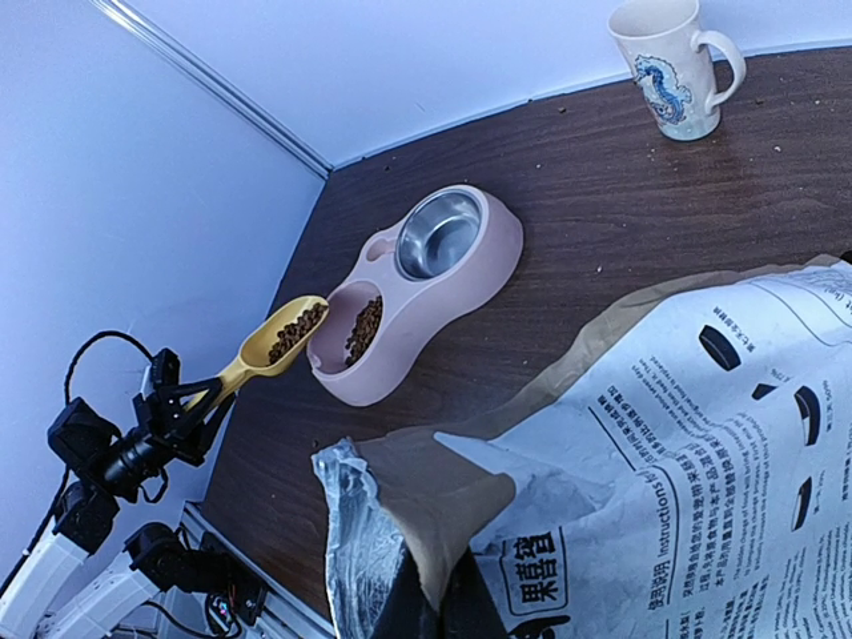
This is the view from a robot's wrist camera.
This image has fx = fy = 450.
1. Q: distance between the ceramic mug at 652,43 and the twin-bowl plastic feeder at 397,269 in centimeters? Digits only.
35.6
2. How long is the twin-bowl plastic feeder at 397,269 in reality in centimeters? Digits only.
28.8
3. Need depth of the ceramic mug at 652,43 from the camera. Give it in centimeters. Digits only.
30.5
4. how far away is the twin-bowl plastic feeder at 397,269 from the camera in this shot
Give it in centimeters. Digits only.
51.1
